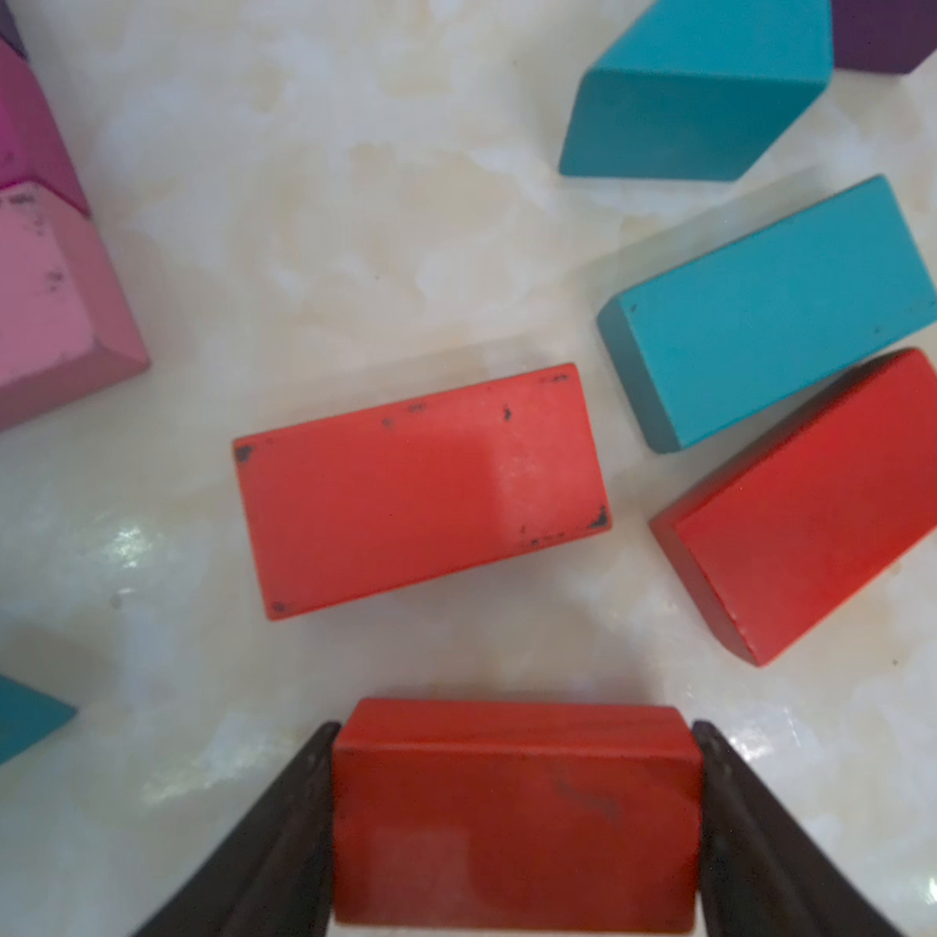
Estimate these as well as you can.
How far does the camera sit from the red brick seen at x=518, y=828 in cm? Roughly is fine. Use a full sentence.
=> Measured from the camera, the red brick seen at x=518, y=828 is 8 centimeters away.
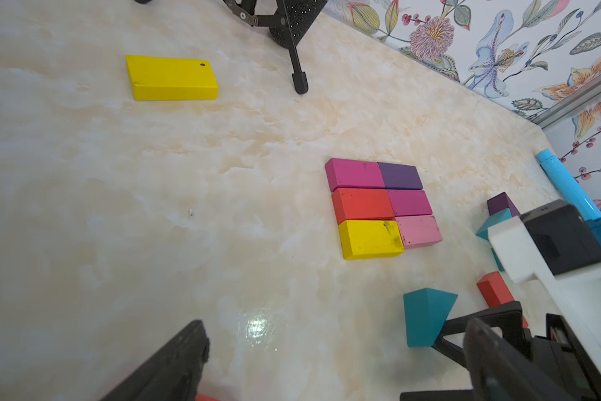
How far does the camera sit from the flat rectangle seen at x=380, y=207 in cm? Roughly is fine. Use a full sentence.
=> Measured from the camera, the flat rectangle seen at x=380, y=207 is 26 centimeters away.
